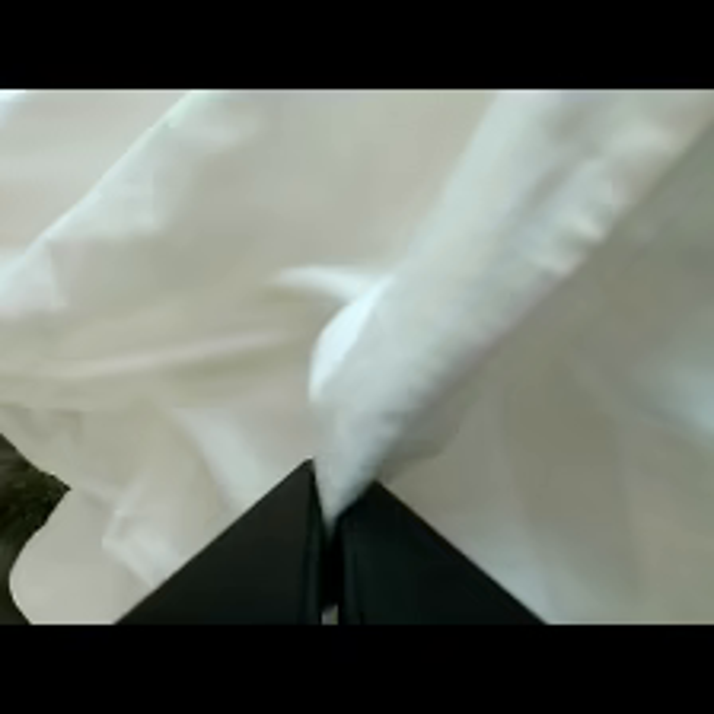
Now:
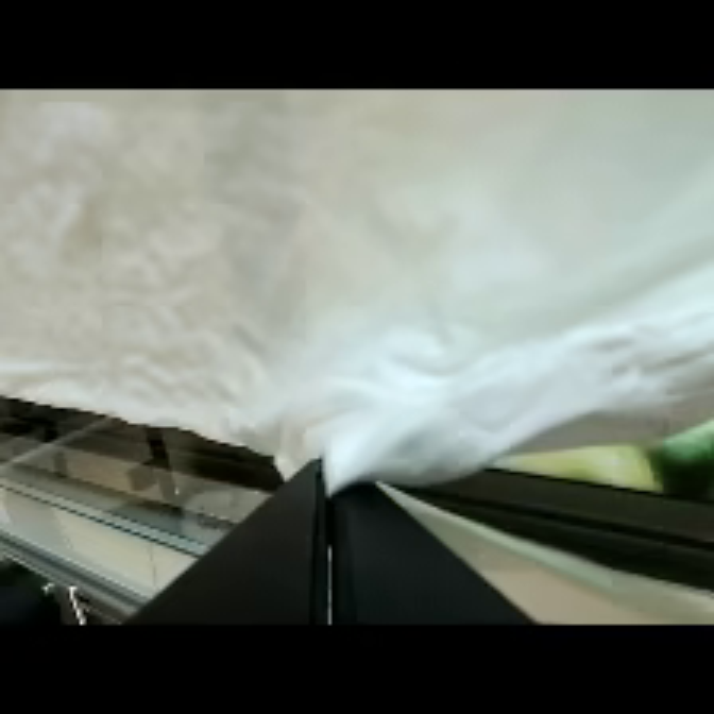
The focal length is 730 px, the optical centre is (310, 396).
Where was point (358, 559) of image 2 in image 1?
on the gripper
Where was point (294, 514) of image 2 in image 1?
on the gripper
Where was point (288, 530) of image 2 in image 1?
on the gripper
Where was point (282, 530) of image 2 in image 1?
on the gripper
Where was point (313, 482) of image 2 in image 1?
on the gripper
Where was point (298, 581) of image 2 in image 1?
on the gripper
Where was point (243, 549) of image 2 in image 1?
on the gripper
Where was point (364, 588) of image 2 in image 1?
on the gripper
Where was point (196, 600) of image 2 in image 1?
on the gripper
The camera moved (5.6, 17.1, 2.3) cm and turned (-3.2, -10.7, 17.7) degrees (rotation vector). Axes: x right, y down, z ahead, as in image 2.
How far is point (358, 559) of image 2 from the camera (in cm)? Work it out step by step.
In image 1: it moves with the camera, so can't triangulate
Depth by eye ≈ 11.8 cm
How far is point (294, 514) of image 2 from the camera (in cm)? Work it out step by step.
In image 1: it moves with the camera, so can't triangulate
Depth by eye ≈ 13.2 cm
